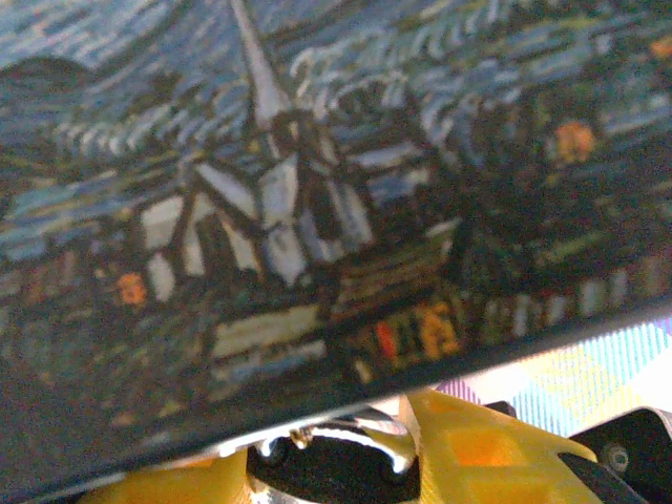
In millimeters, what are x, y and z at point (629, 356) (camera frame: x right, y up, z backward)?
(430, -148, -585)

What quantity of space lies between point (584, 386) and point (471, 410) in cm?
66.2

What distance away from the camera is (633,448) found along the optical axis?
0.131 m

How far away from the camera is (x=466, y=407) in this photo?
77 mm

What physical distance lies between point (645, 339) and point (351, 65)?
2.276 ft

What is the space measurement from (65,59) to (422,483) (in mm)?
95

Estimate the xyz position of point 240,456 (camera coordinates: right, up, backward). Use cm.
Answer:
(-1.4, -3.1, -6.3)

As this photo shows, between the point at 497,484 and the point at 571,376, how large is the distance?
0.682 m

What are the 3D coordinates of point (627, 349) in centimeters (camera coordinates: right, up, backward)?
(43.0, -13.8, -58.9)

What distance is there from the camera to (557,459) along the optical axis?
6.1 cm

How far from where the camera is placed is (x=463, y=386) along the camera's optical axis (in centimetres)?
72.5

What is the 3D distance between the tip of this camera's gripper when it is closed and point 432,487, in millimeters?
36

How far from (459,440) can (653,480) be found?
101mm

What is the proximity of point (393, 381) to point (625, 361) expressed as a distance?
68.6cm

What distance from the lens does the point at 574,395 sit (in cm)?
61.5

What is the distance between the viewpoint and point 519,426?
0.071m

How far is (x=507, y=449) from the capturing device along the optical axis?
0.222 ft

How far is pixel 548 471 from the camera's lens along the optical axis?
0.190ft

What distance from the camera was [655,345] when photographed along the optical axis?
569mm

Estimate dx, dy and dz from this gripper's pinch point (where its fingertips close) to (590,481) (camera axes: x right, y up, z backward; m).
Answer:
(0.035, 0.004, 0.037)

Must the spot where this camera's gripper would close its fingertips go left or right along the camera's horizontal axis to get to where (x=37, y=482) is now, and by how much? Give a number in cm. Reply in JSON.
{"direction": "left", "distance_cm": 4.1}
